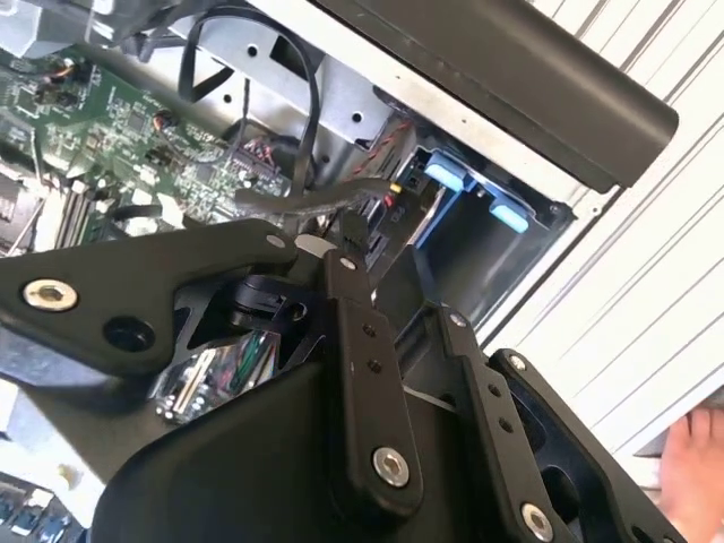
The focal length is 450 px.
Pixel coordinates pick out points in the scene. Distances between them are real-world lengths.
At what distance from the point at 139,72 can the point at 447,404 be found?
32.6 cm

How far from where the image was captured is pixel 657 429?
420 mm

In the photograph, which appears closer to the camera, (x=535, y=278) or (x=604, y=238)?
(x=535, y=278)

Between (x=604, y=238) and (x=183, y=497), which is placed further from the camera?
(x=604, y=238)

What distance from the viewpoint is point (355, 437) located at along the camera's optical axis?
6.5 cm

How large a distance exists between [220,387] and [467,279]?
0.266 meters

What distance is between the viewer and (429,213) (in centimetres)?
19.6

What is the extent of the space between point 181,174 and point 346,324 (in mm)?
287

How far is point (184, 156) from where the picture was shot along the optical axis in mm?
325

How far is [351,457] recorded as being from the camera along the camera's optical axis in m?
0.062

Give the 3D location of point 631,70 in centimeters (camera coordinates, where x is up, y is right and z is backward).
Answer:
(13.4, 18.2, -29.7)

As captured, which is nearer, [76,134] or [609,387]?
[76,134]

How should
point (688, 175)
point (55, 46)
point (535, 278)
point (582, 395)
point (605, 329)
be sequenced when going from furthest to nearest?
point (582, 395)
point (605, 329)
point (688, 175)
point (55, 46)
point (535, 278)

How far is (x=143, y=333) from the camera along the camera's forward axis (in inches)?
2.74

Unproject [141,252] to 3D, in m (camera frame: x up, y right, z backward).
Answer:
(0.003, -0.040, -0.082)

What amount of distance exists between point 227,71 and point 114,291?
246mm

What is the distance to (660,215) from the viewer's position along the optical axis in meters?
0.336

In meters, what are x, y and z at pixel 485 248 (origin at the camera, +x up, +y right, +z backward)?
(0.012, 0.069, -0.247)

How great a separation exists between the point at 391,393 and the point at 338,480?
19 mm

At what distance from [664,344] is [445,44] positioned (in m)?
0.354

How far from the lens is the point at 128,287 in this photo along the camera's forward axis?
2.89 inches

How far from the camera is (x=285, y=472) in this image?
0.209 feet

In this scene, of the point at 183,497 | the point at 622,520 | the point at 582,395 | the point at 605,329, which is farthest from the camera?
the point at 582,395
